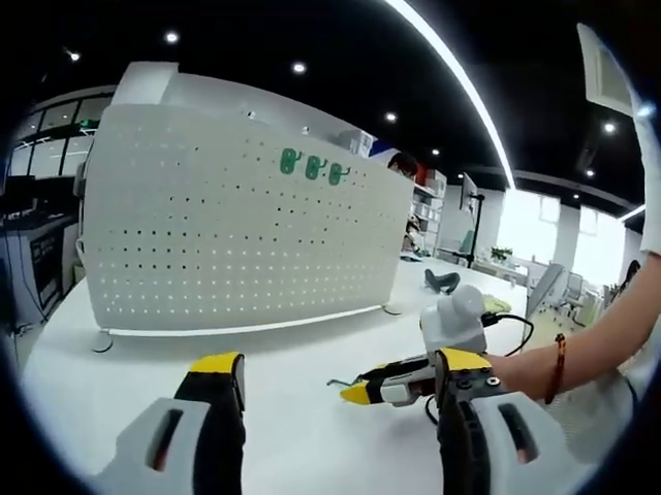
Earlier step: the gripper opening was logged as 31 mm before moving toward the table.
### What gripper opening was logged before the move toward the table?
31 mm

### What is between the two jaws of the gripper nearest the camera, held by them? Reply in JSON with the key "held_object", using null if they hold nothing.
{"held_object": null}

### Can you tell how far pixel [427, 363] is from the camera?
23.6 cm

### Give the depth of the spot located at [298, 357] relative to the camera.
33.2 cm

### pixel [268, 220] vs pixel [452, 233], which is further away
Pixel [452, 233]

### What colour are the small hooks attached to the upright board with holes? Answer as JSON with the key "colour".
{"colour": "green"}

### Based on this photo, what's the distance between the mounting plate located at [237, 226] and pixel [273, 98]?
300.1 cm

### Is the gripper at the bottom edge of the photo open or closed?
Open

